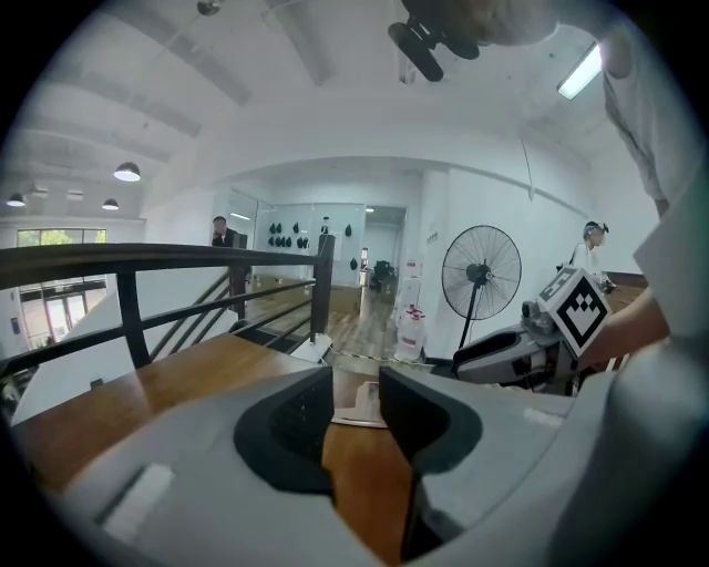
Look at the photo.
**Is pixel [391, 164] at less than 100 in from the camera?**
yes

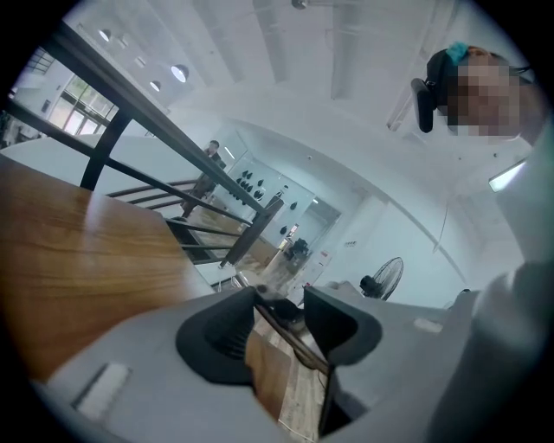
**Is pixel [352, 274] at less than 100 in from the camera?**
yes

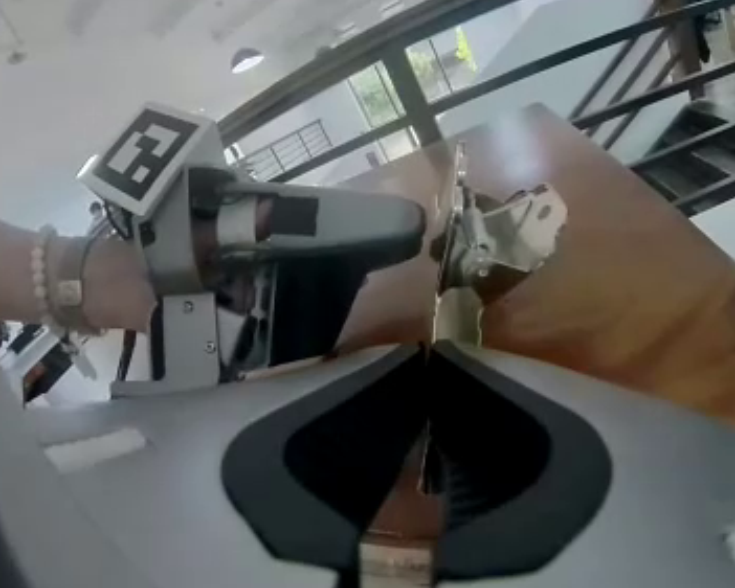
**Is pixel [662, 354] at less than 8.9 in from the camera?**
yes

